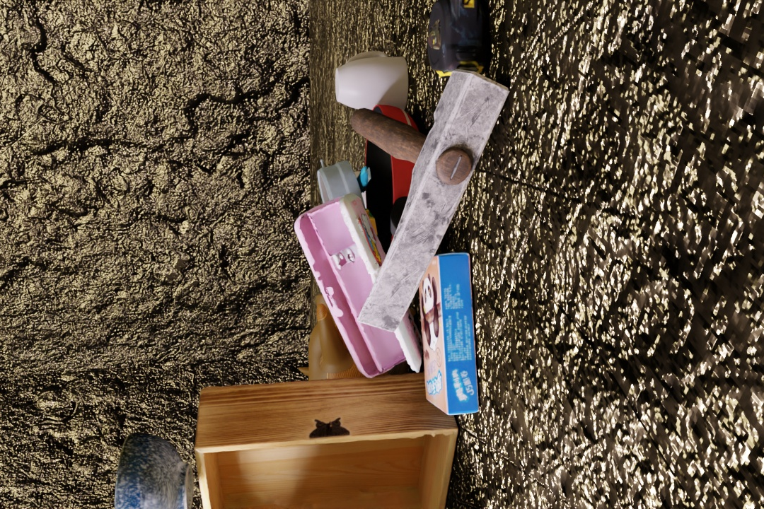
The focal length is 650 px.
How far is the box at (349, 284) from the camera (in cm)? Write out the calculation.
Opposite edges: (323, 203), (392, 369)
Physical size ~ 19.3 cm
Size in the image = sqrt((392 - 323)**2 + (369 - 203)**2) = 180 px
Distance from the camera = focal length * physical size / size in the image = 650 * 19.3 / 180 = 69.7 cm
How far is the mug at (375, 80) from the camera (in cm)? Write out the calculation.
Opposite edges: (334, 80), (408, 80)
Physical size ~ 10.0 cm
Size in the image = 408 - 334 = 74 px
Distance from the camera = focal length * physical size / size in the image = 650 * 10.0 / 74 = 87.8 cm
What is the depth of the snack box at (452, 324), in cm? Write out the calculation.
Opposite edges: (444, 253), (453, 415)
Physical size ~ 16.1 cm
Size in the image = sqrt((453 - 444)**2 + (415 - 253)**2) = 162 px
Distance from the camera = focal length * physical size / size in the image = 650 * 16.1 / 162 = 64.6 cm
